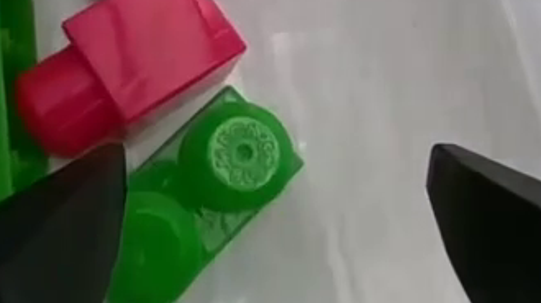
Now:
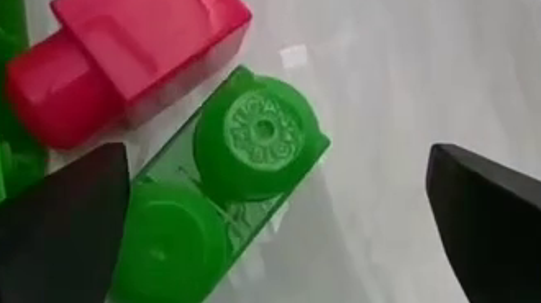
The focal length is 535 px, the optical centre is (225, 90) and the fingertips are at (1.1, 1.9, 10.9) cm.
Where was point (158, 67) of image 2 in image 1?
[157, 89]
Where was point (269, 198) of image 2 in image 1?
[244, 212]
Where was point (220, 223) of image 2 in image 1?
[197, 231]
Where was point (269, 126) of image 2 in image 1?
[249, 150]
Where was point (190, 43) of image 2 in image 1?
[189, 69]
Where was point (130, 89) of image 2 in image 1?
[130, 107]
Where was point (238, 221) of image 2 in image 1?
[215, 228]
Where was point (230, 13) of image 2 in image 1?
[227, 45]
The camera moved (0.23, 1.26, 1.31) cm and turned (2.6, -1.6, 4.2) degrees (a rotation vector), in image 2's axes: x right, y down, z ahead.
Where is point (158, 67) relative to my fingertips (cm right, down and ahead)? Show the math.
In image 1: (157, 89)
Lens distortion: small
With the camera's turn undone = (157, 89) rotated by (-2.6, 1.6, -4.2) degrees = (173, 118)
Shift in y = 118 − 67 = 51 px
Pixels from centre = 118 − 90 = 28 px
Depth = (focal length × move down − pixels from centre × move ahead) / shift = (535 × 1.26 − 28 × 1.31) / 51 = (674.1 − 36.68) / 51 = 637.42 / 51 = 12.5 cm
Right of the camera = (x − centre x) × depth / focal length = (158 − 225) × 12.5 / 535 = -1.6 cm
Down from the camera = (y − centre y) × depth / focal length = (67 − 90) × 12.5 / 535 = -0.5 cm
From the fingertips = (right, down, depth) − fingertips = (-1.6, -0.5, 12.5) − (1.1, 1.9, 10.9) = (-2.7, -2.4, 1.6) cm
Between the fingers? no
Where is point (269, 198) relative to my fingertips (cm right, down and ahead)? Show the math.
In image 1: (244, 212)
Lens distortion: small
With the camera's turn undone = (244, 212) rotated by (-2.6, 1.6, -4.2) degrees = (269, 236)
Shift in y = 236 − 198 = 38 px
Pixels from centre = 236 − 90 = 146 px
Depth = (focal length × move down − pixels from centre × move ahead) / shift = (535 × 1.26 − 146 × 1.31) / 38 = (674.1 − 191.26) / 38 = 482.84 / 38 = 12.7 cm
Right of the camera = (x − centre x) × depth / focal length = (269 − 225) × 12.7 / 535 = 1.0 cm
Down from the camera = (y − centre y) × depth / focal length = (198 − 90) × 12.7 / 535 = 2.6 cm
From the fingertips = (right, down, depth) − fingertips = (1.0, 2.6, 12.7) − (1.1, 1.9, 10.9) = (-0.1, 0.7, 1.8) cm
Between the fingers? maybe
